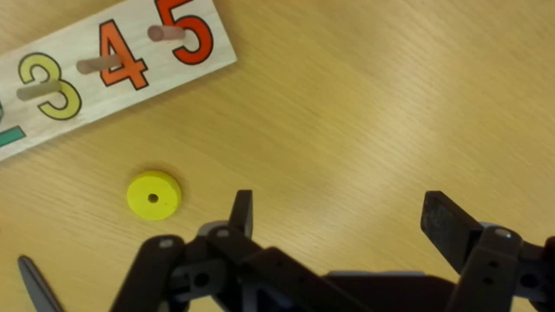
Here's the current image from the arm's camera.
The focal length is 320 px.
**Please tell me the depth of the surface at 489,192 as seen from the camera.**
about 25.6 centimetres

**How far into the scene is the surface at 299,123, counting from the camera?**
about 22.4 centimetres

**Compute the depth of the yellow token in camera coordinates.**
about 22.9 centimetres

